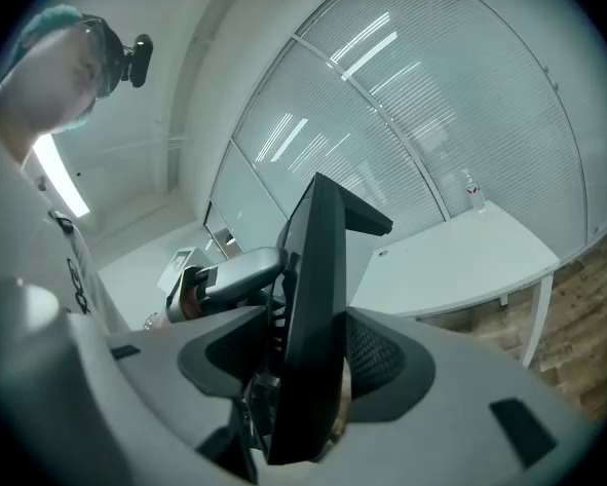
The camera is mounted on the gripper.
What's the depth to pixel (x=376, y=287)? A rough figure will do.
Pixel (x=376, y=287) sits 72 cm from the camera.
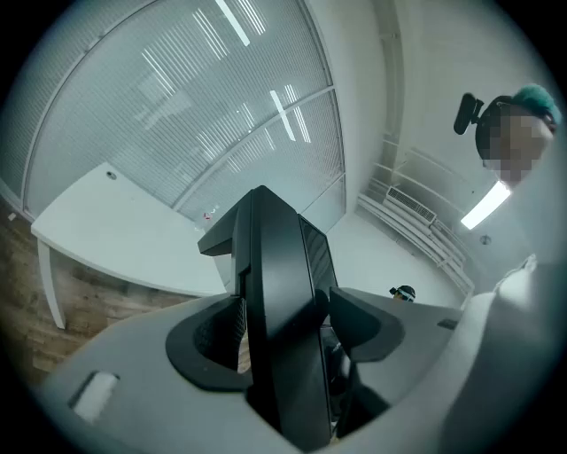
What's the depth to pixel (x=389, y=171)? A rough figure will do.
Pixel (x=389, y=171) sits 208 cm from the camera.
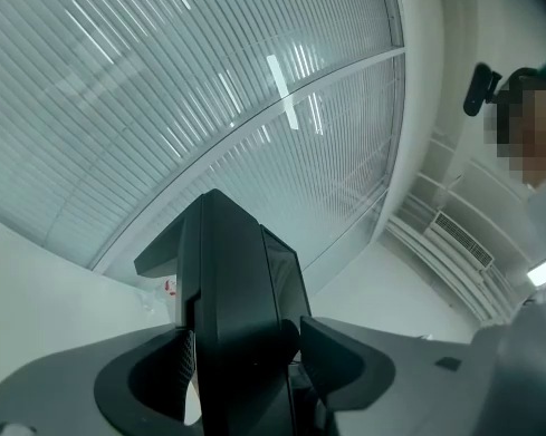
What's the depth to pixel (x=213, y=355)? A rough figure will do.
Pixel (x=213, y=355) sits 7 cm from the camera.
